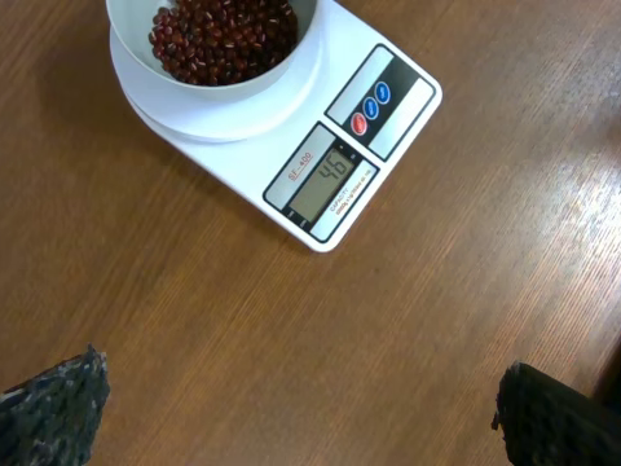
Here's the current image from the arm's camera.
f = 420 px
The z-distance from the camera to the spot at (x=320, y=180) is 29.4 centimetres.
The z-distance from the camera to the spot at (x=13, y=329) is 29.6 centimetres.
The z-distance from the camera to the scale at pixel (x=342, y=143) is 29.6 centimetres.
The z-distance from the camera to the spot at (x=546, y=396) is 8.1 centimetres.
The z-distance from the camera to the spot at (x=443, y=35) is 32.8 centimetres.
The z-distance from the camera to the spot at (x=172, y=346) is 29.8 centimetres.
Straight-line distance, the scale at pixel (x=342, y=143) to the spot at (x=546, y=396): 23.7 centimetres.
